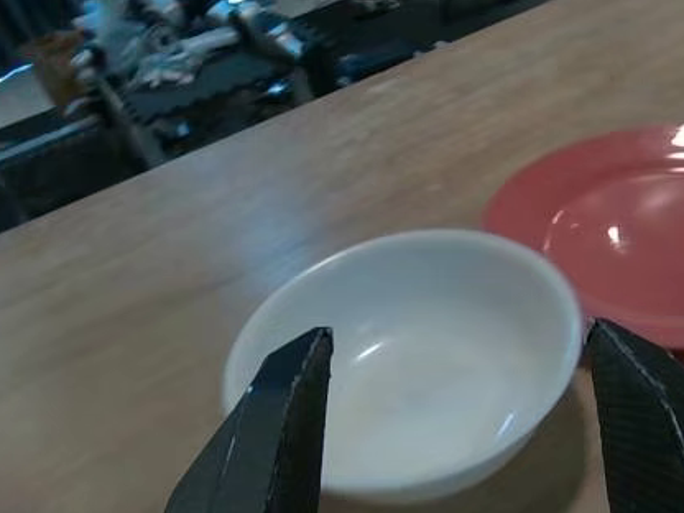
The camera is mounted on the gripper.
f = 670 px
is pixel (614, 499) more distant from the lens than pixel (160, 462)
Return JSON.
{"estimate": false}
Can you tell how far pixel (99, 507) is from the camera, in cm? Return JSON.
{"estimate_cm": 32.0}
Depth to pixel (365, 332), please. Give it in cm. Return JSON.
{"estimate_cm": 33.3}
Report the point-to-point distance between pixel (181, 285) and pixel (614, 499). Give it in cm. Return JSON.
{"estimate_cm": 39.7}
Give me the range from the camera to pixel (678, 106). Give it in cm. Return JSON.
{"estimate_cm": 46.5}
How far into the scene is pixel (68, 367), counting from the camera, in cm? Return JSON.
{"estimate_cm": 42.0}
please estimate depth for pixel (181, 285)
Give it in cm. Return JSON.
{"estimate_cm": 46.0}
